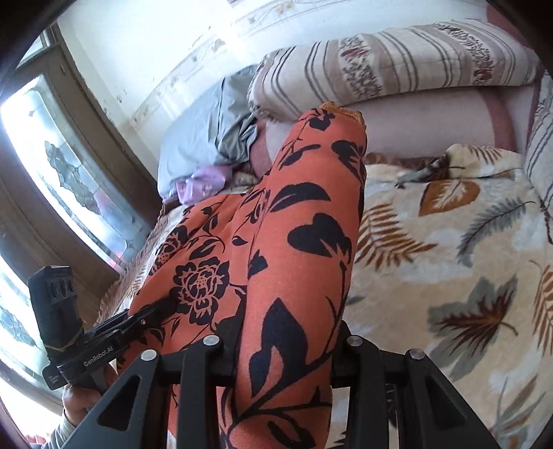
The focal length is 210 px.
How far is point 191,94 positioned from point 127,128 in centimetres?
55.9

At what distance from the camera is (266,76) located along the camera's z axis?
36.9 centimetres

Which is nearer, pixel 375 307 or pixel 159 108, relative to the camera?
pixel 375 307

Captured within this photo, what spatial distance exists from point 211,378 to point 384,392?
6.0 cm

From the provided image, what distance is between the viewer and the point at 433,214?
12.28 inches

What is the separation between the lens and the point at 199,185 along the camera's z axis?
2.071 feet

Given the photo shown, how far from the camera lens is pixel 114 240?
0.94 m

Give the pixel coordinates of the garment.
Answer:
(304,242)

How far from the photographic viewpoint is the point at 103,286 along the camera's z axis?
2.726ft

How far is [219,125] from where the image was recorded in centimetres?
60.6

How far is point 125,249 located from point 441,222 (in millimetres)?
1388

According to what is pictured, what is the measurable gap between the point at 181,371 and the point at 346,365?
65 mm

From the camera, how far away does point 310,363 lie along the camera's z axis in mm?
68

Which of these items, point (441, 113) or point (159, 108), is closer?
point (441, 113)

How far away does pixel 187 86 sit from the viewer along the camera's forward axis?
694 millimetres

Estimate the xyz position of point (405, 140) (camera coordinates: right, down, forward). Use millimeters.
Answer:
(283, -232, 380)

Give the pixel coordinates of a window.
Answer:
[69,166]

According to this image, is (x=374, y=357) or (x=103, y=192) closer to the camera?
(x=374, y=357)

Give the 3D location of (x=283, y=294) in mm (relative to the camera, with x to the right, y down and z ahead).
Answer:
(1, 19, 78)
